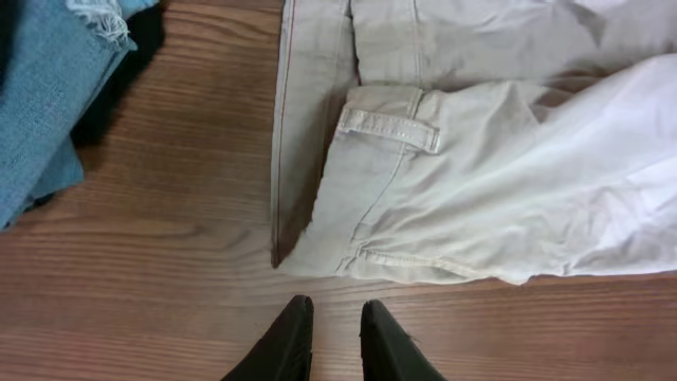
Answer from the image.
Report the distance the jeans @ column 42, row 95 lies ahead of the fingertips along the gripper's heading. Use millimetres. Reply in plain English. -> 102 mm ahead.
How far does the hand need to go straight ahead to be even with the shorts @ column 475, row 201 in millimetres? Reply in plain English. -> Something like 150 mm.
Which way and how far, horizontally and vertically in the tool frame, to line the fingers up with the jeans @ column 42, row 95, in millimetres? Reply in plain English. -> It's 147 mm to the left and 41 mm up in the gripper's frame.
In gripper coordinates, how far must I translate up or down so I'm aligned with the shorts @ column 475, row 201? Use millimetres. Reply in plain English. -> Shift 44 mm down.
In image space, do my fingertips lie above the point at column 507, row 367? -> Yes.
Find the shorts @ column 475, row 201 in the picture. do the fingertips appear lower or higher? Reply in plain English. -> The fingertips are lower in the picture.
